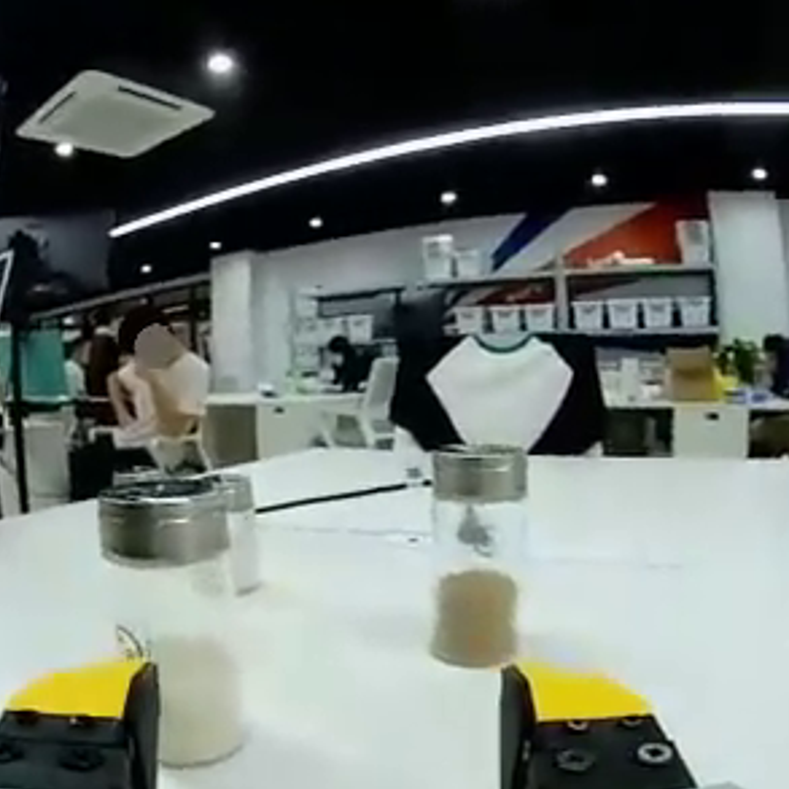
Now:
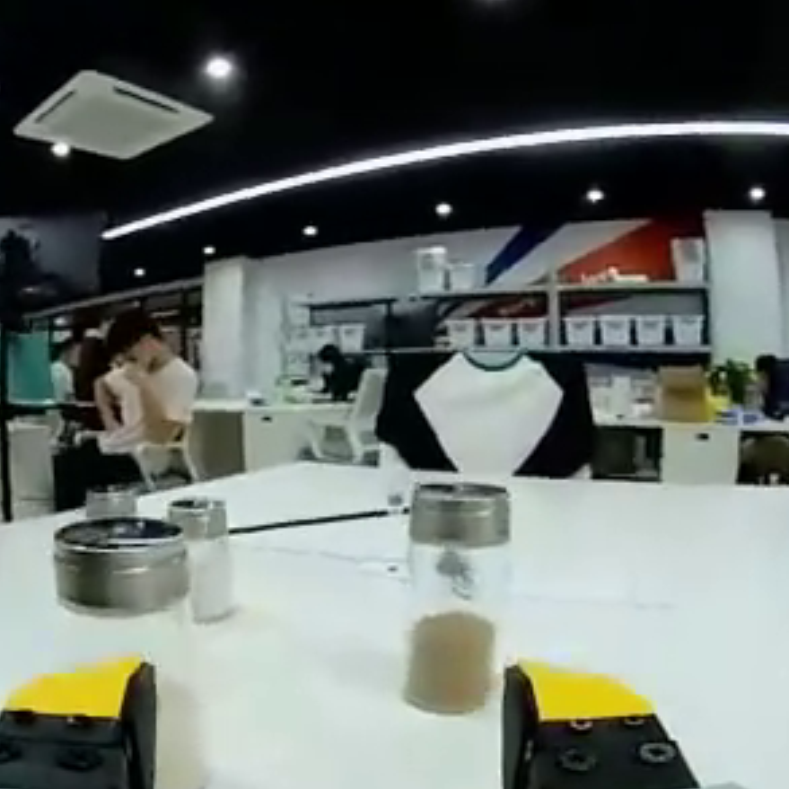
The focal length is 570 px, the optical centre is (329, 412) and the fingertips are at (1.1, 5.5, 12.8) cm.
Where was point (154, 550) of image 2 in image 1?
[195, 503]
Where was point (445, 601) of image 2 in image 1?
[468, 560]
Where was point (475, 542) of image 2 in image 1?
[495, 497]
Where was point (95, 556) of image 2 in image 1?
[139, 508]
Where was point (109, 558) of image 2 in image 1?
[152, 510]
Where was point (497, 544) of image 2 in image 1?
[516, 499]
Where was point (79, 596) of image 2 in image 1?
[123, 548]
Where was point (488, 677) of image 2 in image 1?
[511, 633]
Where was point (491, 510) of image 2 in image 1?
[510, 465]
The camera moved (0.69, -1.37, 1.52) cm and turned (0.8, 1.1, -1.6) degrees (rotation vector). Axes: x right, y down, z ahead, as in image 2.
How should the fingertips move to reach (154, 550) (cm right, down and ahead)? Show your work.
Match in image 1: (195, 503)
Lens distortion: too large to triangulate
Estimated depth ≈ 18.9 cm
Right of the camera ≈ -6.1 cm
Down from the camera ≈ 4.8 cm
Offset = (right, down, depth) - fingertips = (-6.1, 4.8, 18.9) - (1.1, 5.5, 12.8) = (-7.2, -0.7, 6.1) cm
Between the fingers? no
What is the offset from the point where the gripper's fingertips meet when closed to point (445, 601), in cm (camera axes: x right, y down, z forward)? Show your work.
Match in image 1: (468, 560)
Lens distortion: too large to triangulate
Estimated depth ≈ 27.6 cm
Right of the camera ≈ 5.9 cm
Down from the camera ≈ 9.7 cm
Offset = (right, down, depth) - fingertips = (5.9, 9.7, 27.6) - (1.1, 5.5, 12.8) = (4.8, 4.2, 14.8) cm
Between the fingers? no
